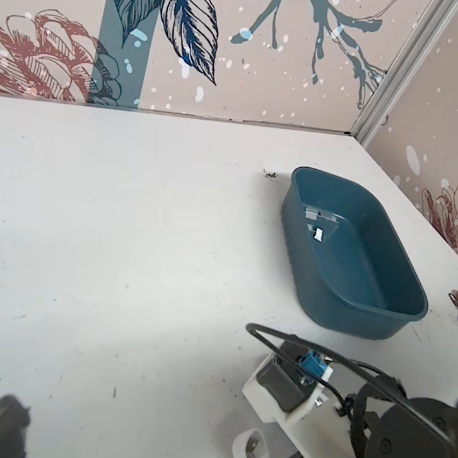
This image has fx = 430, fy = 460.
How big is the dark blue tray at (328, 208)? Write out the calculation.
Real span: about 25.1 cm
Edge pixels: (298, 168), (383, 338)
Apparent span = sqrt((383 - 298)^2 + (338 - 168)^2) = 190 px
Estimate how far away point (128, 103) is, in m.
0.74
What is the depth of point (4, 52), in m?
0.61
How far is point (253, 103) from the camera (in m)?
0.87
